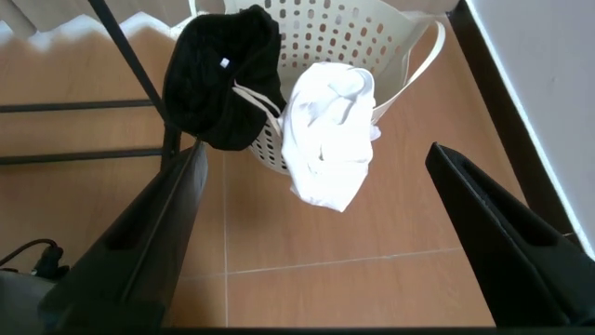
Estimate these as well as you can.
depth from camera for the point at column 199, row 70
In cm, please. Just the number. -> 53.2
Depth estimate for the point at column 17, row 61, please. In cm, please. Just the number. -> 94.6
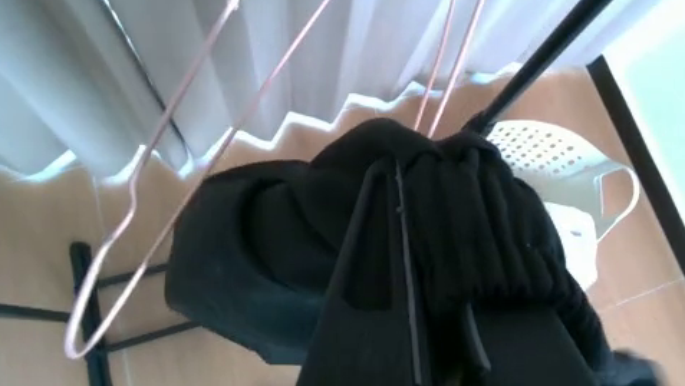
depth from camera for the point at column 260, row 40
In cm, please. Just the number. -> 98.1
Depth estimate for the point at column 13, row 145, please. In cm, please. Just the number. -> 113.4
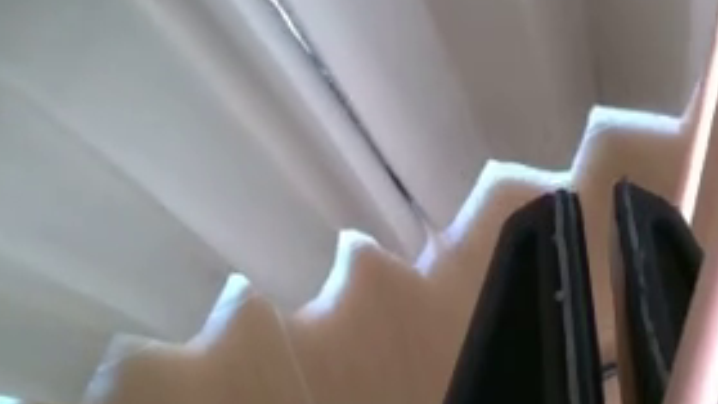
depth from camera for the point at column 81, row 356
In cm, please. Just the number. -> 129.1
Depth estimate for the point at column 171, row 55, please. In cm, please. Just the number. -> 80.6
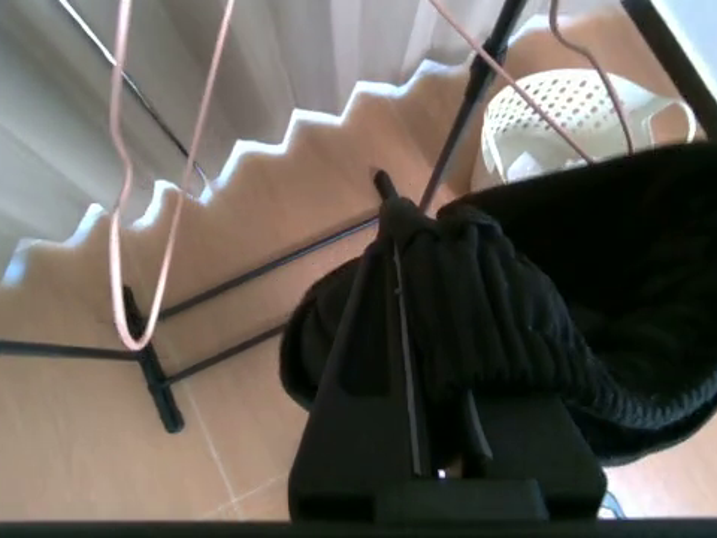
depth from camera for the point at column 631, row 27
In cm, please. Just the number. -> 153.2
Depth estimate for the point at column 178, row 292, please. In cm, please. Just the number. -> 131.4
